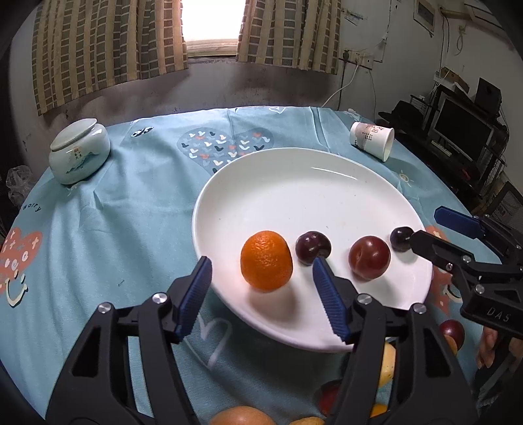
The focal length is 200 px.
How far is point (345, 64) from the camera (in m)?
0.794
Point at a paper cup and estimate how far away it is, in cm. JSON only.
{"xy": [373, 139], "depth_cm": 32.5}
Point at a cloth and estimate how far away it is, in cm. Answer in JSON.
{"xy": [109, 236], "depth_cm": 17.7}
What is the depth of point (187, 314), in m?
0.071
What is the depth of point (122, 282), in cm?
14.5
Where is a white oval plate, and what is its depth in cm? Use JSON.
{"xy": [286, 191], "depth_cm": 25.0}
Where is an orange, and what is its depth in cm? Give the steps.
Location: (265, 260)
Endpoints: (240, 266), (290, 255)
Size in pixels = sqrt((290 - 240)**2 + (266 - 255)**2) = 51 px
Real size ~ 3.6 cm
Depth = focal length * real size / size in pixels = 200 * 3.6 / 51 = 14.1 cm
